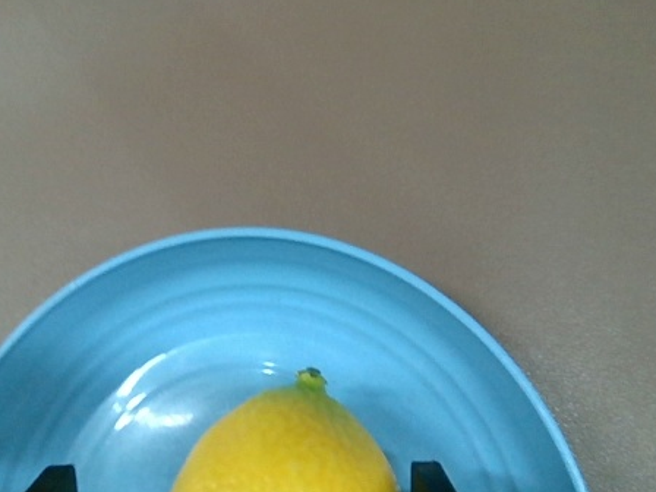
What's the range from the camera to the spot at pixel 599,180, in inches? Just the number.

7.7

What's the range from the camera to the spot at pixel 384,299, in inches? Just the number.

6.7

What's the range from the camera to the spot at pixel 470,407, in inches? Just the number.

6.5

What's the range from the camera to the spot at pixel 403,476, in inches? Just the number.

6.5

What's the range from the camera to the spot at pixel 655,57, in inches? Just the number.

8.1

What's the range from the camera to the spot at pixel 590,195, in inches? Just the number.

7.6

